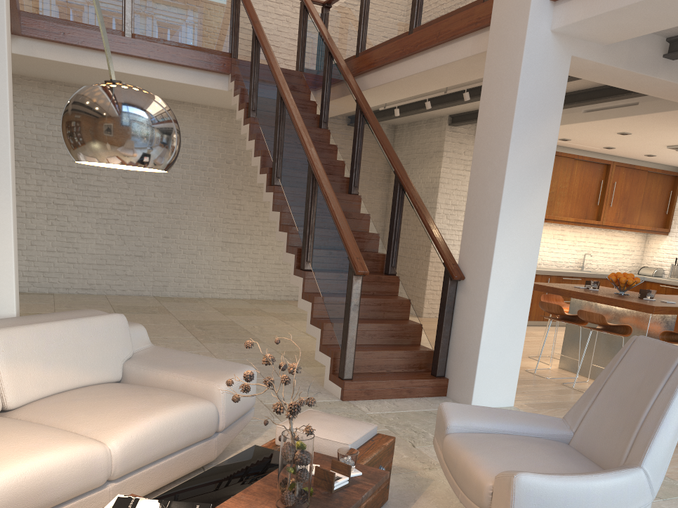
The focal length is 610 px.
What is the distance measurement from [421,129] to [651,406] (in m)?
8.02

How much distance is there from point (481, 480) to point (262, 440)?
5.61ft

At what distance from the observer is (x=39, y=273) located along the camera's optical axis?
878 cm

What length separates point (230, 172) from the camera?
982cm

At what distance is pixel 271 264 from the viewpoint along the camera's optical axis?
33.5ft

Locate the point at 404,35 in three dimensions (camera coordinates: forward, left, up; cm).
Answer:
(670, -66, 217)

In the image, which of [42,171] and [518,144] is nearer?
[518,144]

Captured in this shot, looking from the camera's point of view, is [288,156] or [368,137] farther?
[368,137]

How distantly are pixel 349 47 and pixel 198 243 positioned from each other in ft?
12.0

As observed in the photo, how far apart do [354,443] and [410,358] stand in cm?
259

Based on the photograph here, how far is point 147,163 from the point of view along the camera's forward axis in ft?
5.67

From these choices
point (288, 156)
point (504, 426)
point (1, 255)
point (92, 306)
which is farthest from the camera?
point (92, 306)

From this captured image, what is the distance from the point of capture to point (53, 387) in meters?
3.04

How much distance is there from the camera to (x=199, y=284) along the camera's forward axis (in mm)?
9742

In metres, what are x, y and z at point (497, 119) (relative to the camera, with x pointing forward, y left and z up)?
(4.92, -1.20, 1.00)

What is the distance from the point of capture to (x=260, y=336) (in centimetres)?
708

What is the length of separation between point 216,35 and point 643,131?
545 cm

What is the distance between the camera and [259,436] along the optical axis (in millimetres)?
3809

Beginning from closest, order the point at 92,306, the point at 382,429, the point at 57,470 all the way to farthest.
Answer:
the point at 57,470, the point at 382,429, the point at 92,306

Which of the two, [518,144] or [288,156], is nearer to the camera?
[518,144]

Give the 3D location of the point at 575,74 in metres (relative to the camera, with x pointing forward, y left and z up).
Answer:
(5.43, -1.96, 1.45)

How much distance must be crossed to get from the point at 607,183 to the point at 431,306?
6360 millimetres

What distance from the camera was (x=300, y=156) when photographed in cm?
599
